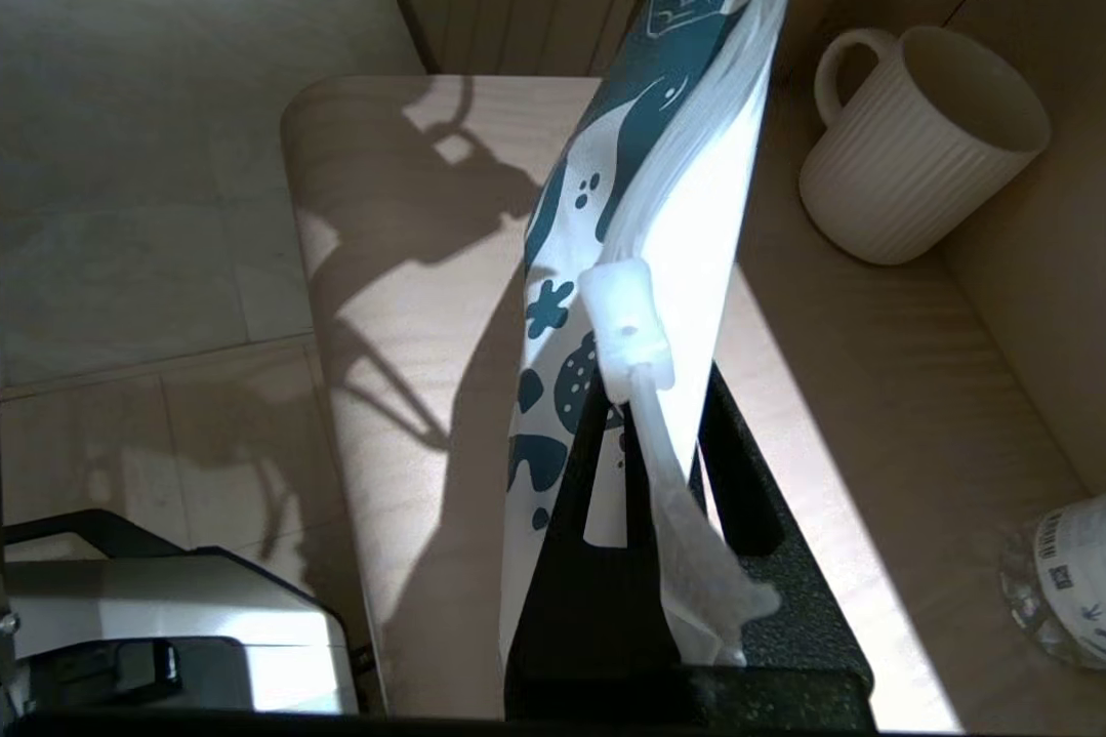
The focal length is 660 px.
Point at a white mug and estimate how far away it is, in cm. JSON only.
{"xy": [937, 131], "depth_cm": 31.8}
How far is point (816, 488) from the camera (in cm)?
30.1
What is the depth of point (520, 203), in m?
0.340
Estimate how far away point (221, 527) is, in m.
0.967
